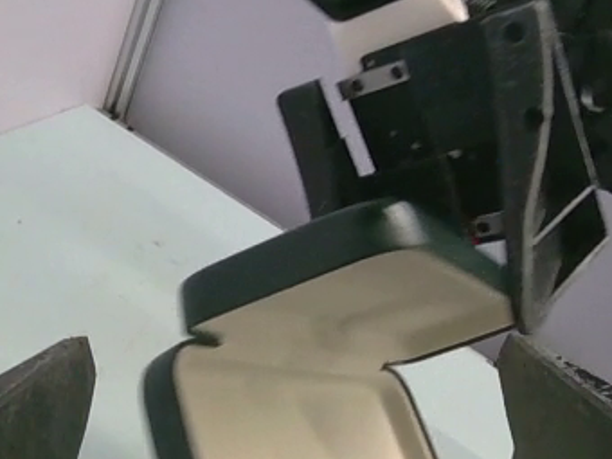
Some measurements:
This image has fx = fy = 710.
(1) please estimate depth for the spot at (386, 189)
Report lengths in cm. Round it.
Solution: It's about 33 cm away.
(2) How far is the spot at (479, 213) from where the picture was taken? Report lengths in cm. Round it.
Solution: 33 cm from the camera.
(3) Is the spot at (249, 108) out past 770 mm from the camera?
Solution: yes
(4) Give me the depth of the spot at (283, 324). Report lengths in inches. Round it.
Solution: Roughly 8 in.
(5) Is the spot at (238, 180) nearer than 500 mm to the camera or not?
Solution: no
